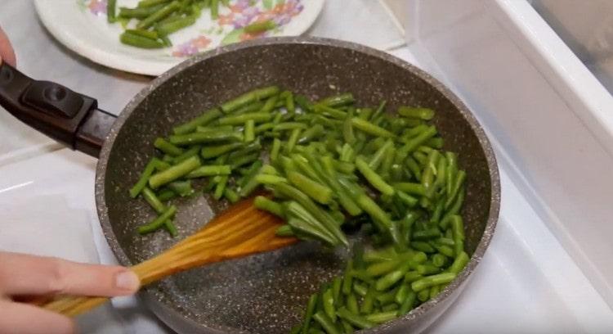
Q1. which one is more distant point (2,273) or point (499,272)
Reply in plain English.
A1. Point (499,272) is further away.

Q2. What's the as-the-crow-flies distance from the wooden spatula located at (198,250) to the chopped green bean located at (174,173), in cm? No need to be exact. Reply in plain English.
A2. It comes to 10 cm.

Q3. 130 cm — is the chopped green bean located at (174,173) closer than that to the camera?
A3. Yes

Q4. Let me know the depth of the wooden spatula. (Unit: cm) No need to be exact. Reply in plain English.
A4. It's roughly 72 cm from the lens.

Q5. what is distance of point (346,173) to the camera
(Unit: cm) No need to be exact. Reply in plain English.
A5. 78 cm from the camera.

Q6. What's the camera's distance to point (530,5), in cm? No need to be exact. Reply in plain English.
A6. The depth is 76 cm.

